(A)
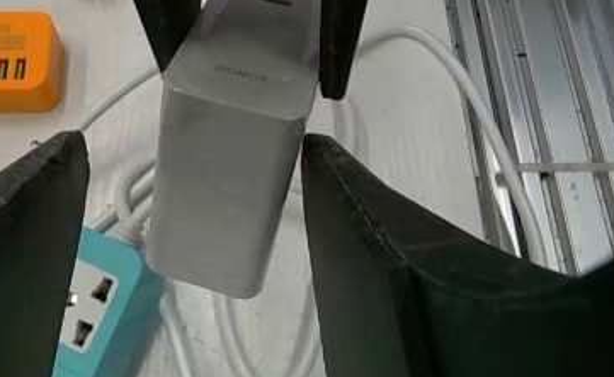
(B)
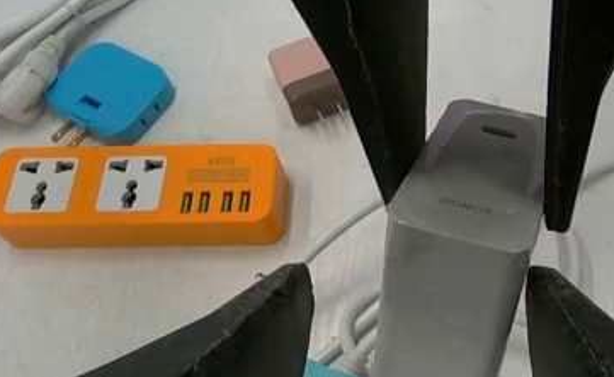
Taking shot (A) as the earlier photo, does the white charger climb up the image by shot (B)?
No
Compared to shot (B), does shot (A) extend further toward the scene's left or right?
Right
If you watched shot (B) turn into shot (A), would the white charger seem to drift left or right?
Left
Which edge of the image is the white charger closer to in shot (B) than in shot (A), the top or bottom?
Bottom
